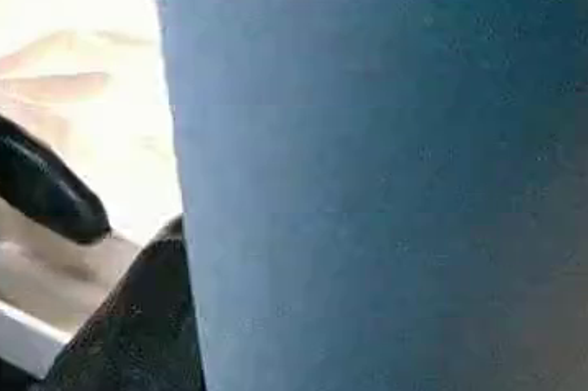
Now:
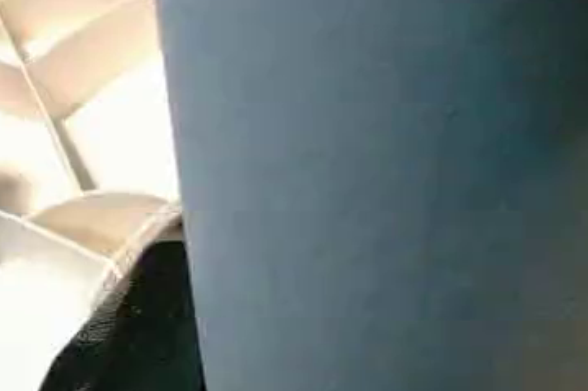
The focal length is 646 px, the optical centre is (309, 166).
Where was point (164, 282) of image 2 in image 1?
on the gripper
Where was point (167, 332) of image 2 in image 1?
on the gripper
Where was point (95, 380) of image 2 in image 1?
on the gripper
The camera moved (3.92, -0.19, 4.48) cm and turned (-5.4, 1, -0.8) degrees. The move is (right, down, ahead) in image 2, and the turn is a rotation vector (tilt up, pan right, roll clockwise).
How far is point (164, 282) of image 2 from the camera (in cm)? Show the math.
Same point in image 1: it moves with the camera, so can't triangulate
Depth by eye ≈ 8.4 cm
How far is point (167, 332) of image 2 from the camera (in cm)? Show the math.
Same point in image 1: it moves with the camera, so can't triangulate
Depth by eye ≈ 7.7 cm
